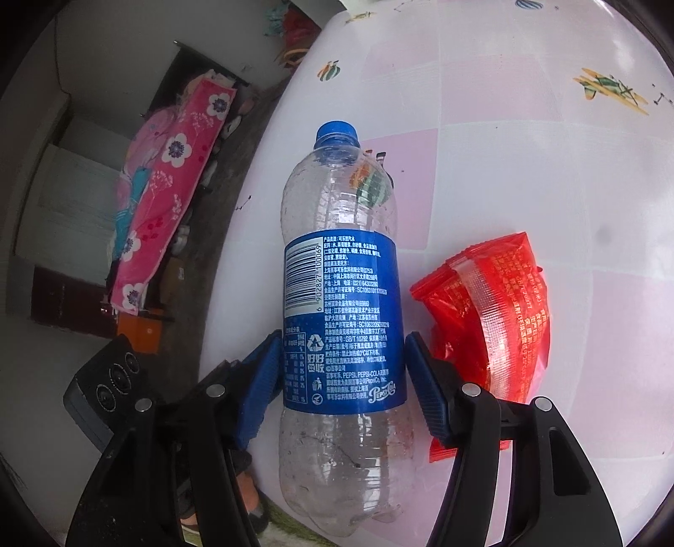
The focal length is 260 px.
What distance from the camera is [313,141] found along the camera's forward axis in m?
0.27

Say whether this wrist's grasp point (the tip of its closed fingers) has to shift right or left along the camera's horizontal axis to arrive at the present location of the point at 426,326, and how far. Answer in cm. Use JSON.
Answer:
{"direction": "right", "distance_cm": 5.2}

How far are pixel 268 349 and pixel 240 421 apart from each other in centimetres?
4.0

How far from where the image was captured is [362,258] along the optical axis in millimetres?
111

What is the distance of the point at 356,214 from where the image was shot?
11.8 cm

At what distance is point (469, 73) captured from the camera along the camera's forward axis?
16.9 cm

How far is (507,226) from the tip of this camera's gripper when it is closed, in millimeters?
124

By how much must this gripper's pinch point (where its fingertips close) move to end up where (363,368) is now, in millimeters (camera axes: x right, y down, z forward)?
(7, -2, -33)

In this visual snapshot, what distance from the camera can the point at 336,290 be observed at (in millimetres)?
105

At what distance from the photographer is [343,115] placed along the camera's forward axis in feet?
0.83

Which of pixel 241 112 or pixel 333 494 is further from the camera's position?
pixel 241 112

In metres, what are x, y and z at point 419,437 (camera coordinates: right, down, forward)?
(0.049, 0.102, 0.139)

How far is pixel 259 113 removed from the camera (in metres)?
1.62

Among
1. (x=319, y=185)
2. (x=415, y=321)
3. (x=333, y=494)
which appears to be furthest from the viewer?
(x=415, y=321)

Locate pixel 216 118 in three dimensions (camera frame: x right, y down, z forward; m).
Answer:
(-1.007, -1.282, 1.593)

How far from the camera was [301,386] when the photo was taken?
97 millimetres

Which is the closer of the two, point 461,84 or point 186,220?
point 461,84

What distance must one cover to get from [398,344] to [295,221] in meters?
0.08

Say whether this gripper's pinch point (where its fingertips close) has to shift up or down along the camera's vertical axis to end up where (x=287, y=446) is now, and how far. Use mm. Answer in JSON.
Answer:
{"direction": "down", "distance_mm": 34}

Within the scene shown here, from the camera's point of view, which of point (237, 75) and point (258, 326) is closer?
point (258, 326)

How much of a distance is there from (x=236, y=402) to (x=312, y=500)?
0.177 feet

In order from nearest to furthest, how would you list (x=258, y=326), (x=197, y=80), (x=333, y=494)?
(x=333, y=494) → (x=258, y=326) → (x=197, y=80)

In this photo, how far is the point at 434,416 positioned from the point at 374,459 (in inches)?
1.20

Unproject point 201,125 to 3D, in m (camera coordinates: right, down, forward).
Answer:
(-1.093, -1.185, 1.517)

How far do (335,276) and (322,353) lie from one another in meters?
0.03

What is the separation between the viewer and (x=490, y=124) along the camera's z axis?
0.15 meters

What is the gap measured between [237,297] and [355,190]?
8.50 inches
